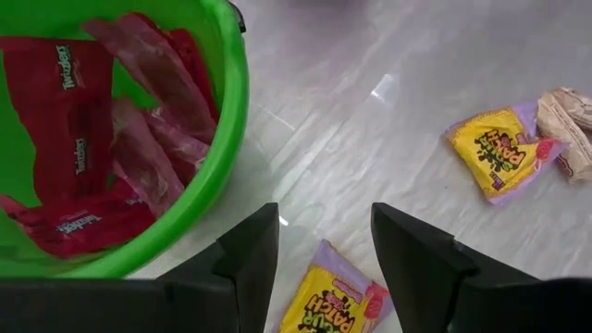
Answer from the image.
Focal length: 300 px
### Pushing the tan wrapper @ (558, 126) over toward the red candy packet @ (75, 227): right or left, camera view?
Left

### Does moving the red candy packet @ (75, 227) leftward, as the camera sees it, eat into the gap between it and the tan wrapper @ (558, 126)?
No

